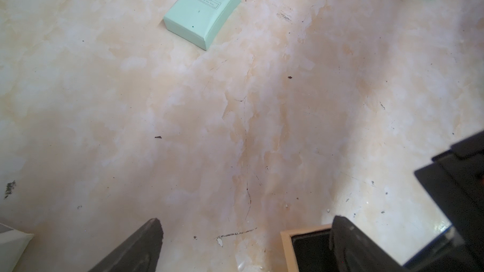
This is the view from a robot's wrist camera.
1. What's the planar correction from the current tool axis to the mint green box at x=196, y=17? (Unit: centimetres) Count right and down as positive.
(-5.2, -10.0)
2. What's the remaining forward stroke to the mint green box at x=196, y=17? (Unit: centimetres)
15.5
